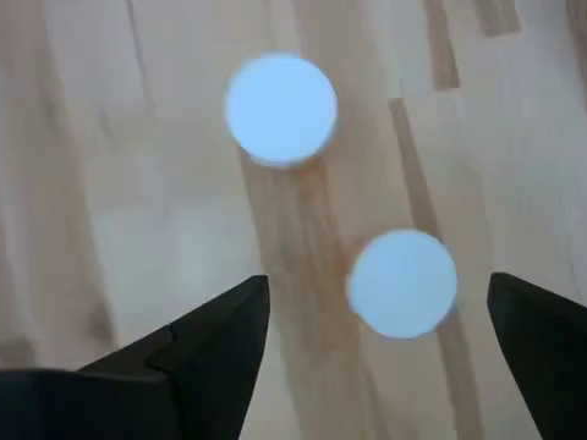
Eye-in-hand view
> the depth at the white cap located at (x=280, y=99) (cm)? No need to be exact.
About 16 centimeters
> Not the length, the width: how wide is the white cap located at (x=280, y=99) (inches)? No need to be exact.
About 2 inches
